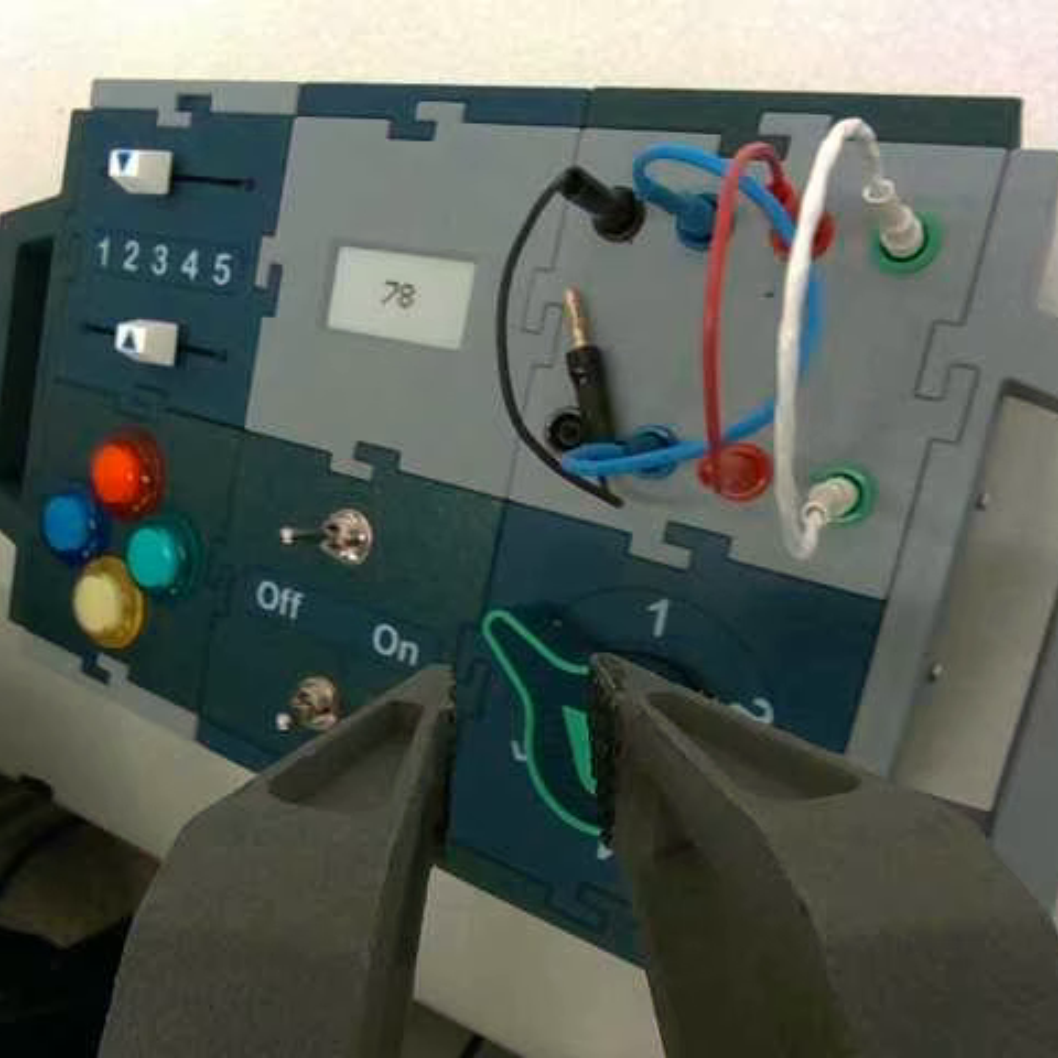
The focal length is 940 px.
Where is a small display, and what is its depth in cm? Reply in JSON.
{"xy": [400, 292], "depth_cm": 27.1}
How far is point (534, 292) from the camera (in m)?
0.250
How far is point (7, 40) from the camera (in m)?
0.495
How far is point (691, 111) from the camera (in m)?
0.227
